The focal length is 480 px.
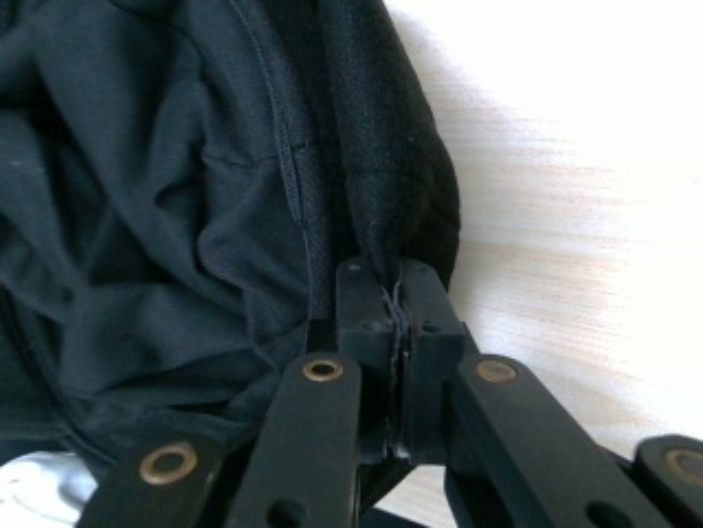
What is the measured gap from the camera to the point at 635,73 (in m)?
0.138

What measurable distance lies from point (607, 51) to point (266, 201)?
0.357 feet

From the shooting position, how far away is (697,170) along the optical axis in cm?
13.5

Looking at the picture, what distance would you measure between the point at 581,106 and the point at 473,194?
0.041m

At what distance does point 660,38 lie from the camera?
0.135m

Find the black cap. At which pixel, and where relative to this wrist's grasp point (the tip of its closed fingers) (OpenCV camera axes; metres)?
[148, 174], offset (-0.072, -0.036, 0.041)

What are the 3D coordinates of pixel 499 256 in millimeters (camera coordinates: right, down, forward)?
(49, -3, 161)

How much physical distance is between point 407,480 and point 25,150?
19.3cm

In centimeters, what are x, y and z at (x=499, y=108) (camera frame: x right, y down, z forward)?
(4.8, -5.0, 15.4)

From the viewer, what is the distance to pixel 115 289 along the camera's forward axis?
0.521ft

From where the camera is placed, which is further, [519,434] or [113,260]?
[113,260]

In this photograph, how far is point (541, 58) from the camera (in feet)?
0.483

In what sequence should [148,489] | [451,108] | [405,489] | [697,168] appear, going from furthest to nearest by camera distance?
[405,489] → [451,108] → [697,168] → [148,489]

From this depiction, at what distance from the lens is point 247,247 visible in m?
0.121

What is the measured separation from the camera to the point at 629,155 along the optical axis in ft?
0.464

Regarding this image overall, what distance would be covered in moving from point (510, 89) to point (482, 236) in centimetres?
4.8

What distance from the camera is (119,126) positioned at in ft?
0.477

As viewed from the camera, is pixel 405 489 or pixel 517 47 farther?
pixel 405 489
